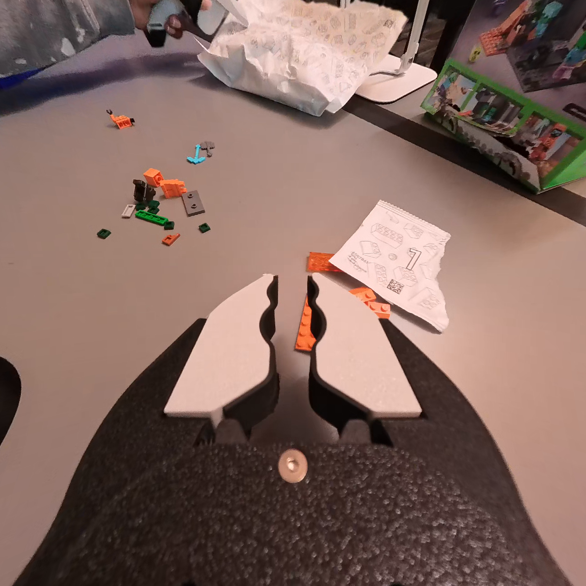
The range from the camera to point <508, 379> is seven inches.
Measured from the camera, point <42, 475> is five inches away.
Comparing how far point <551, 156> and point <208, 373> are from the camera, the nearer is point <208, 373>.
